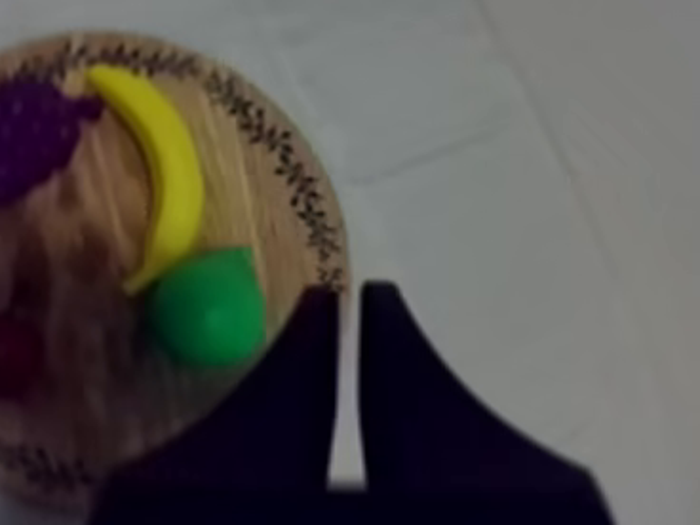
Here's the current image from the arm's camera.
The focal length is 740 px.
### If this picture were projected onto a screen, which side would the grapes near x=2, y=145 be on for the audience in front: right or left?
Left.

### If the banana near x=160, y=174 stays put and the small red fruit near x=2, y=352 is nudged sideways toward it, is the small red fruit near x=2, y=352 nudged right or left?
Right.

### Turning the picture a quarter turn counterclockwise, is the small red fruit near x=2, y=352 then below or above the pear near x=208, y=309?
Below.

